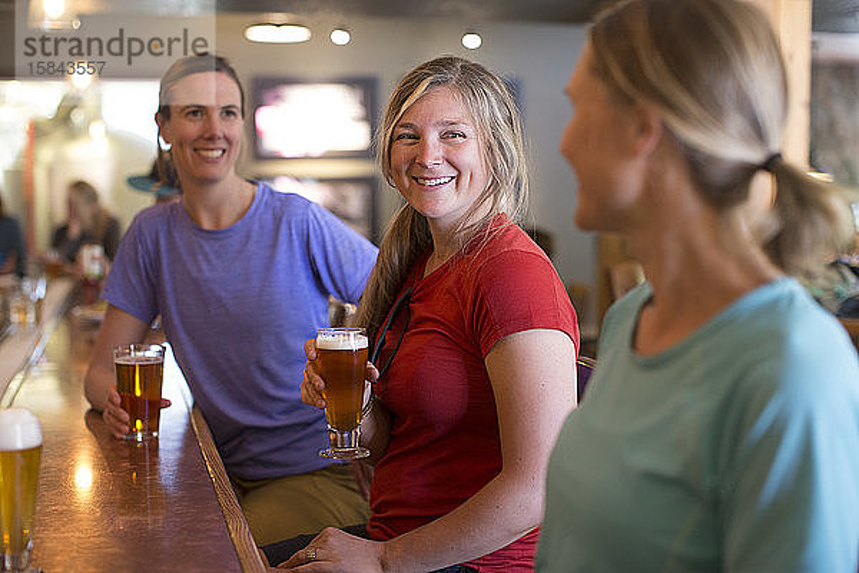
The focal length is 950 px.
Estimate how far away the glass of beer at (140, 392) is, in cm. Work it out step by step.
Edge pixels: (140, 344), (140, 441)
True size ~ 18.0 cm
Size in pixels = 441 - 344 = 97 px
Depth = focal length * true size / size in pixels = 950 * 18.0 / 97 = 176.3 cm
